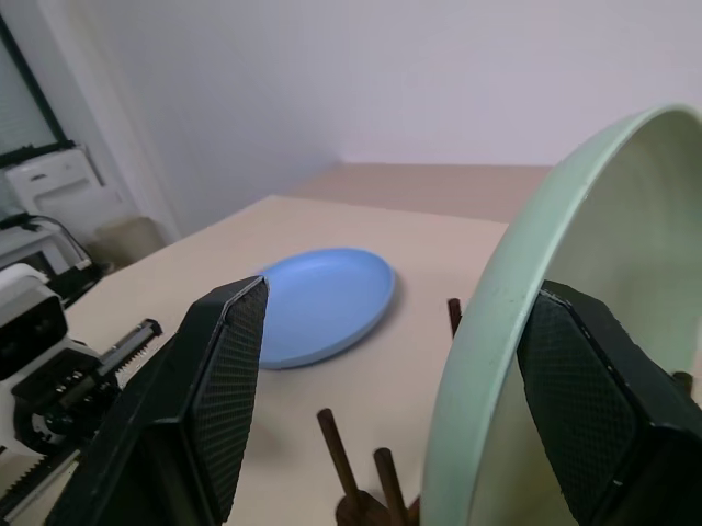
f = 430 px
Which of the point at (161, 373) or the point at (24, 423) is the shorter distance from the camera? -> The point at (161, 373) is nearer.
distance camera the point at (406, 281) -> 0.467 meters.
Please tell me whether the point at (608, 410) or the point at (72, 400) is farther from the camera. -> Looks like the point at (72, 400).
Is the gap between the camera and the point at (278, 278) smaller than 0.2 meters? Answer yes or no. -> no
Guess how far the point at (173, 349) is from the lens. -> Close to 0.068 meters.
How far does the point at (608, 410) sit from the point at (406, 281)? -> Around 0.404 meters.
